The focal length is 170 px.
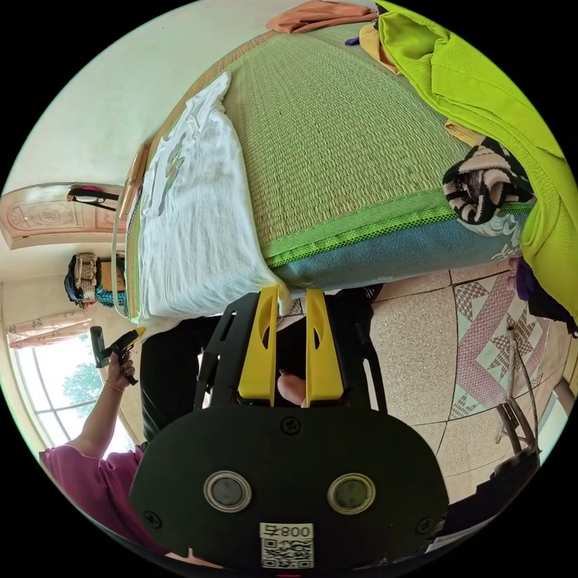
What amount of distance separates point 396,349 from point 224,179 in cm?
68.3

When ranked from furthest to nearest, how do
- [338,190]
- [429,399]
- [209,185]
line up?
1. [429,399]
2. [209,185]
3. [338,190]

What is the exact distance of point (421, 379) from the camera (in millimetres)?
465

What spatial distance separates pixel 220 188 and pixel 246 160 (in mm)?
47

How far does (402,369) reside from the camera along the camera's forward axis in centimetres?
51.0

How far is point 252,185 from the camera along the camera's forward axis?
0.16 m

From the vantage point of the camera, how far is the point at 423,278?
46.4cm

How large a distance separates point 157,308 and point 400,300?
0.72 meters

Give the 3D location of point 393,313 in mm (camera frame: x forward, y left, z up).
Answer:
(531, -368, -85)

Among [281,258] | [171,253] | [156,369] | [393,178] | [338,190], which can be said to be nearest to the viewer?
[393,178]

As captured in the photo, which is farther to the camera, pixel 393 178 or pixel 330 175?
pixel 330 175

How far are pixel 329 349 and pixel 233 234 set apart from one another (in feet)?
0.49

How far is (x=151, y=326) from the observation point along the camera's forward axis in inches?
15.21

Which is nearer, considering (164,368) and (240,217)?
(240,217)

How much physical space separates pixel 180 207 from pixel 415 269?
359 mm

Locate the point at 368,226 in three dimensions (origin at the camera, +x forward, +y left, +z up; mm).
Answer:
(105, -54, 43)

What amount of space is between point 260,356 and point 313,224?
10.2cm

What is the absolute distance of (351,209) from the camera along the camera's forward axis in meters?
0.11

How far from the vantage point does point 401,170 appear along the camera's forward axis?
0.287 ft

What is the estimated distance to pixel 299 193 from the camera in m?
0.13

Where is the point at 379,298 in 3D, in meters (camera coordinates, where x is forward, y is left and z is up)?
(0.559, -0.321, -0.033)

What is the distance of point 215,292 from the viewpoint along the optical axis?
0.21 m

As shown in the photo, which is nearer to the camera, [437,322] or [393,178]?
[393,178]
